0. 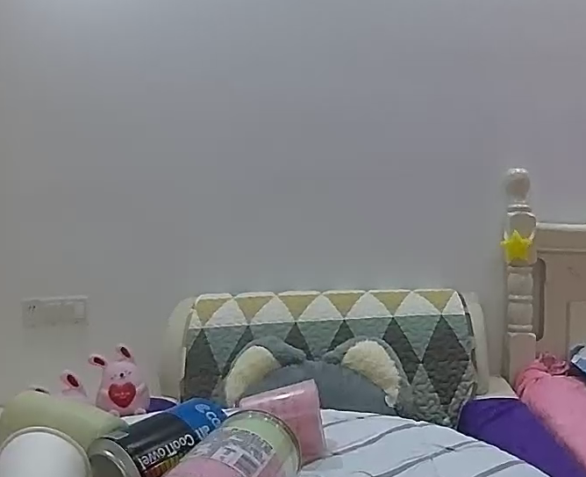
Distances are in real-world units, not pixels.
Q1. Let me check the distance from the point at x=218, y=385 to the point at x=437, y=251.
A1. 0.63m.

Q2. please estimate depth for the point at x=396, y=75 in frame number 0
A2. 1.35m.

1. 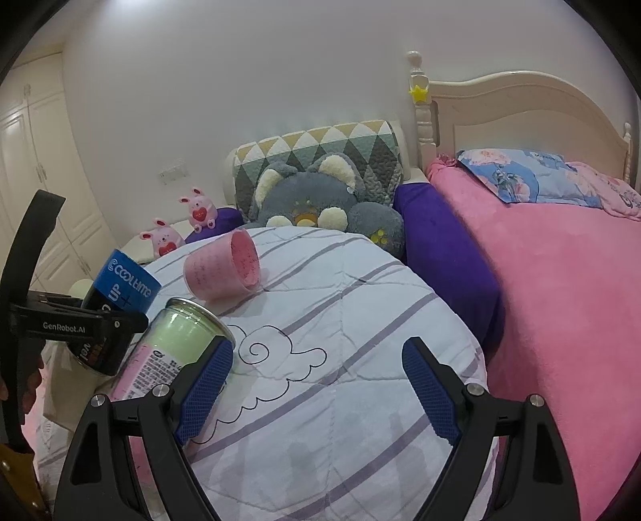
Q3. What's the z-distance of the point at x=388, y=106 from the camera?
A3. 0.82m.

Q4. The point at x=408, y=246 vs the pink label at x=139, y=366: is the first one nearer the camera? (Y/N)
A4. N.

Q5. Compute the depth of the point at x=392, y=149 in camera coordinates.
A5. 0.78m.

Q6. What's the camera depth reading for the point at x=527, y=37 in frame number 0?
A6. 1.29m.

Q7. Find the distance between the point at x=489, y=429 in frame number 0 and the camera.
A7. 0.88m.

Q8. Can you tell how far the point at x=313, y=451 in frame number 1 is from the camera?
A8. 0.12m.

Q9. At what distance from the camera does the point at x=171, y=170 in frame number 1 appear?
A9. 1.13m.

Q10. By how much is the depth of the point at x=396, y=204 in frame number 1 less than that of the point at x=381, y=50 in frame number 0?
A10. 0.60m.

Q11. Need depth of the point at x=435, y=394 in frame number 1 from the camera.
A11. 0.08m.

